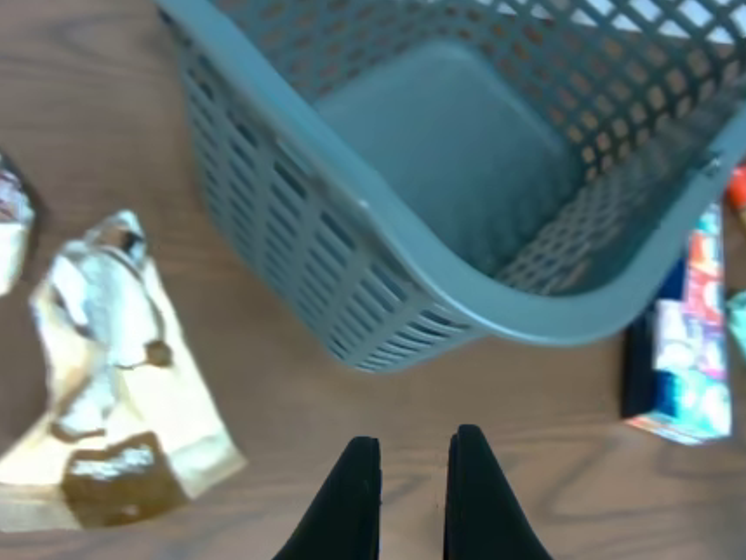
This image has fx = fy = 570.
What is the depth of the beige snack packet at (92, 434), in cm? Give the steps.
Actual size ≈ 17.2 cm
Edges: (32, 298), (131, 521)
Apparent size = √((131 - 32)² + (521 - 298)²) = 244 px
Depth = focal length × actual size / apparent size = 570 × 17.2 / 244 = 40.2 cm
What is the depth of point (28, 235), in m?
0.43
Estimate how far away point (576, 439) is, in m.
0.51
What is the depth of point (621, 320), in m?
0.22
